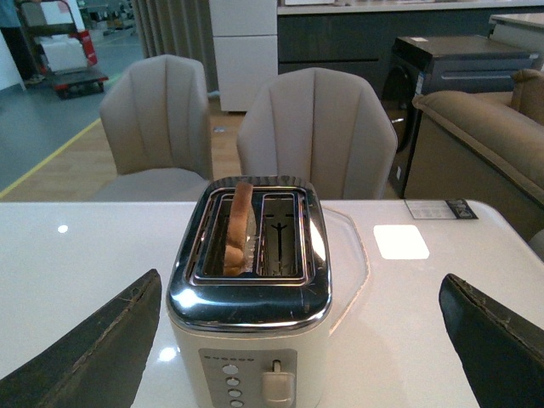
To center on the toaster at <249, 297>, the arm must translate left.
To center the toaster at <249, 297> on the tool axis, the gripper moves 2.8 cm to the left and 14.2 cm down.
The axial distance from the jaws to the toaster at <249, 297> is 13.7 cm.
